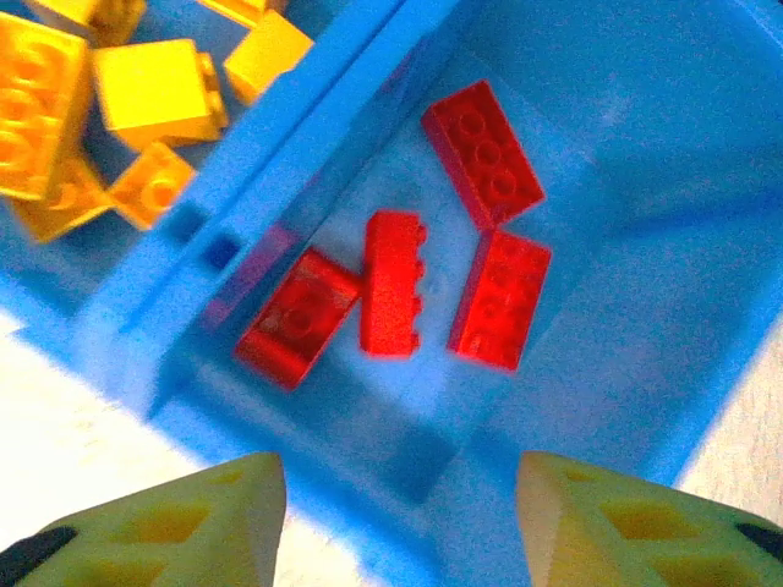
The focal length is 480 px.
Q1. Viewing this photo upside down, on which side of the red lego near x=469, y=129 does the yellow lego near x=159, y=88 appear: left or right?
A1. right

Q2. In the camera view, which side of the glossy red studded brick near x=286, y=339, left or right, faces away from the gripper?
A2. left

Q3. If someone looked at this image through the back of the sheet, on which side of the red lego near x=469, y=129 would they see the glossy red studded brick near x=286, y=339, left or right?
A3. right

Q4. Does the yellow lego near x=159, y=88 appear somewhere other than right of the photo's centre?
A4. yes

